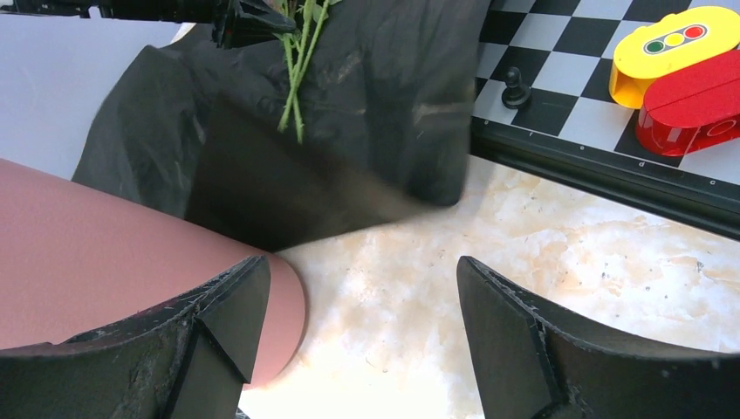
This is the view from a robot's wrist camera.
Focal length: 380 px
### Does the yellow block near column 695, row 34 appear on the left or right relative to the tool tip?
Right

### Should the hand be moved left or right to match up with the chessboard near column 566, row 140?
Right

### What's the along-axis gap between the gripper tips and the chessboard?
~0.126 meters

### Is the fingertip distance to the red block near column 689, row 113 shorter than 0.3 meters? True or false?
True

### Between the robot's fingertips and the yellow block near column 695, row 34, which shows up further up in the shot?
The yellow block near column 695, row 34

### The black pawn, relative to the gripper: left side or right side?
Right

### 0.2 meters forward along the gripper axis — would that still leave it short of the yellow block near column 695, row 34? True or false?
False

